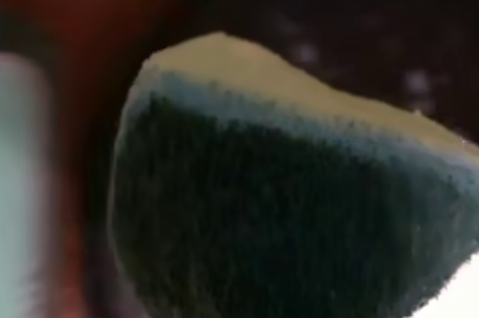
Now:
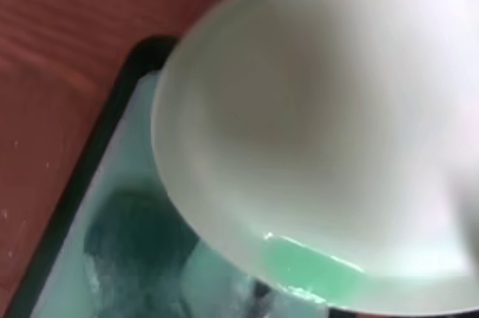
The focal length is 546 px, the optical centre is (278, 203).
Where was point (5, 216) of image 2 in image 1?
out of view
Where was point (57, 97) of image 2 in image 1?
out of view
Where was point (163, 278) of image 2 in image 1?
out of view
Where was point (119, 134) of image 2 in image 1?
out of view
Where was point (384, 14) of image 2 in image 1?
out of view
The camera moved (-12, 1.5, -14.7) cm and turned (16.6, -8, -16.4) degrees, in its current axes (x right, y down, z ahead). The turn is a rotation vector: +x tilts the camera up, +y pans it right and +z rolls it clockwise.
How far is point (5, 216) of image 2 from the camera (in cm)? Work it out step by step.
Same point in image 1: out of view, so can't triangulate
Estimated depth ≈ 32.3 cm
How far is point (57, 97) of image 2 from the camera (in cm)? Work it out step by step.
Same point in image 1: out of view, so can't triangulate
Estimated depth ≈ 34.6 cm
